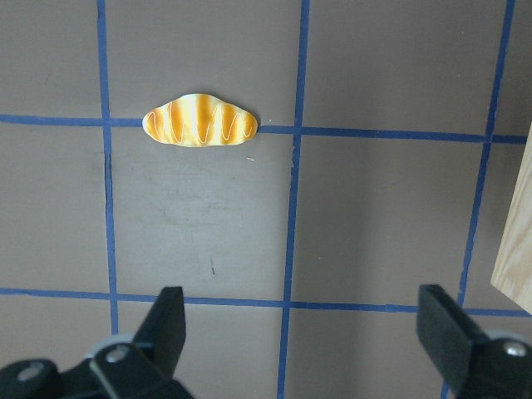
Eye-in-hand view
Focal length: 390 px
Measured along its longest side, the roll seen at (199, 120) is about 13.5 cm.
The true width of the roll seen at (199, 120) is 6.3 cm.
Judging by eye, the roll seen at (199, 120) is 46.1 cm from the camera.
